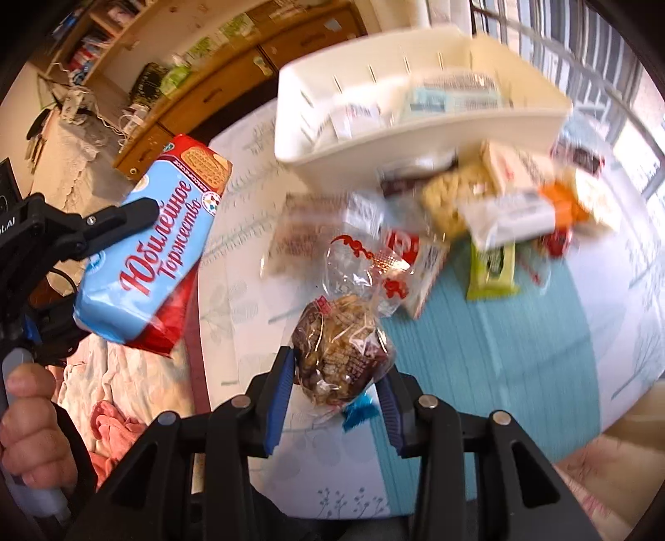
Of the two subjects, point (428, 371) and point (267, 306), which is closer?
point (428, 371)

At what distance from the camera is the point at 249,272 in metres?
0.30

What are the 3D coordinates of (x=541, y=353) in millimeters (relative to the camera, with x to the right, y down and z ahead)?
(188, 60, 166)

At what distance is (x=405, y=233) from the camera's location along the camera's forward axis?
0.717ft

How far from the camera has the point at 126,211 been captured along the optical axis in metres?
0.10

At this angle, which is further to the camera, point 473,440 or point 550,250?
point 550,250

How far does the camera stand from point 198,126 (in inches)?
34.39

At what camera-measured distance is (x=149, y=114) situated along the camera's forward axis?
2.243 feet

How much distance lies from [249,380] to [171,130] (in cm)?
106.2

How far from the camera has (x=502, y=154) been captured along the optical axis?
0.583 feet

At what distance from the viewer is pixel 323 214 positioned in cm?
23.2

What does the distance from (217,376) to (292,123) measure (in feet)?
1.07

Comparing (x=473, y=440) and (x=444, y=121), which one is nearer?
(x=473, y=440)

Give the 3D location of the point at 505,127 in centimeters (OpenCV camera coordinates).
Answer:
(15.9, -14.7, 15.9)

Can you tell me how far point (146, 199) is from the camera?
10.4cm

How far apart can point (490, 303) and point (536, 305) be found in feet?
0.16

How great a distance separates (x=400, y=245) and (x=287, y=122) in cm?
19.1

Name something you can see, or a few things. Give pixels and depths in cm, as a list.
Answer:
- cream plastic bin [416, 125]: 17.0 cm
- small blue wrapper [360, 412]: 20.3 cm
- green bar [493, 266]: 18.4 cm
- red cookie pack [412, 258]: 21.0 cm
